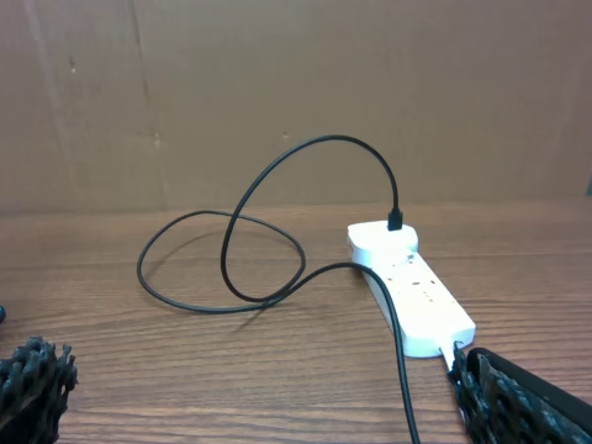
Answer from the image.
How far does the hand have to reach forward to get level with the white plug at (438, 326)?
(A) 192 mm
(B) 366 mm
(C) 696 mm
(D) 101 mm
=> (A) 192 mm
What lateral offset do the fingertips have to make up to be aligned with the white plug?
(A) left: 138 mm
(B) right: 138 mm
=> (B) right: 138 mm
